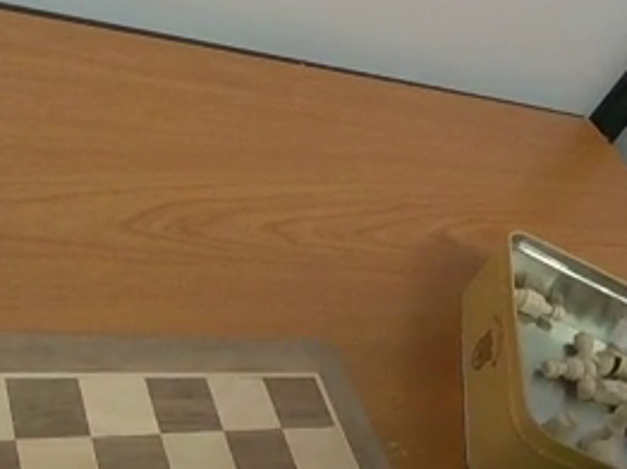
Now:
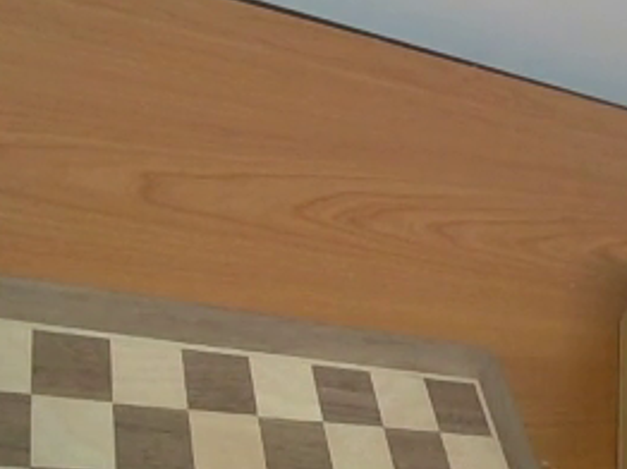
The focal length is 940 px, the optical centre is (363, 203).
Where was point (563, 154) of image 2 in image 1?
[395, 142]
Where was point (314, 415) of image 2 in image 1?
[151, 428]
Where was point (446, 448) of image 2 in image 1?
[289, 443]
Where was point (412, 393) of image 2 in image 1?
[252, 394]
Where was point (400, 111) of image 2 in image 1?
[228, 115]
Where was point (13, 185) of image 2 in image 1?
out of view
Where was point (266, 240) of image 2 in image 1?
[94, 259]
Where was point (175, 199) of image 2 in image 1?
out of view
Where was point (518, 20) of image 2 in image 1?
[340, 15]
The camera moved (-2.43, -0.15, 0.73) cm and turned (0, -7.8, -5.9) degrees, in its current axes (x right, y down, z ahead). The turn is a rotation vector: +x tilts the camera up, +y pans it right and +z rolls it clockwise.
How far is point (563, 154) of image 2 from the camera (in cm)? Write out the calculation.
Same point in image 1: (395, 142)
Lens distortion: small
Corrected for the turn = (395, 142) rotated by (0, 7.8, 5.9) degrees = (531, 151)
Shift in x = 531 - 563 = -32 px
Pixels from centre = 531 - 363 = 168 px
Depth = (focal length * move right - pixels from centre * move ahead) / shift = (940 * (-2.43) - 168 * 0.73) / (-32) = (-2284.2 - 122.64) / (-32) = -2406.84 / (-32) = 75.2 cm
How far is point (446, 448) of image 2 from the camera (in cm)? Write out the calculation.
Same point in image 1: (289, 443)
Lens distortion: small
Corrected for the turn = (289, 443) rotated by (0, 7.8, 5.9) degrees = (393, 440)
Shift in x = 393 - 446 = -53 px
Pixels from centre = 393 - 363 = 30 px
Depth = (focal length * move right - pixels from centre * move ahead) / shift = (940 * (-2.43) - 30 * 0.73) / (-53) = (-2284.2 - 21.9) / (-53) = -2306.1 / (-53) = 43.5 cm
